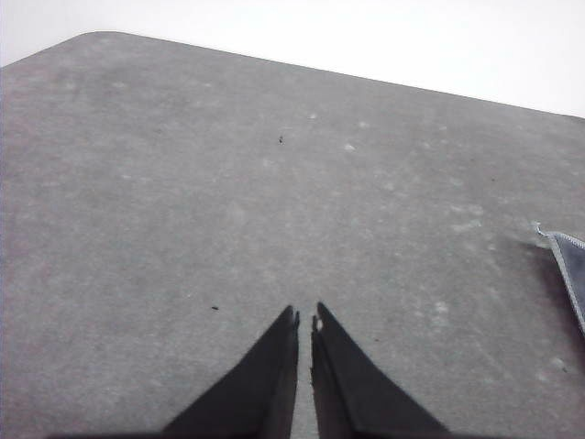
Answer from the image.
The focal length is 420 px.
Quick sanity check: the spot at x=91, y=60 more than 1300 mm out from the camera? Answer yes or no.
No.
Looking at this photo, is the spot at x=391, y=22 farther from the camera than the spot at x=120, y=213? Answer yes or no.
Yes.
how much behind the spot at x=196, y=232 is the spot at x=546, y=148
247 mm.
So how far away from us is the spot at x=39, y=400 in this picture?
200 mm.
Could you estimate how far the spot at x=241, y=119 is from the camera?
499 mm.
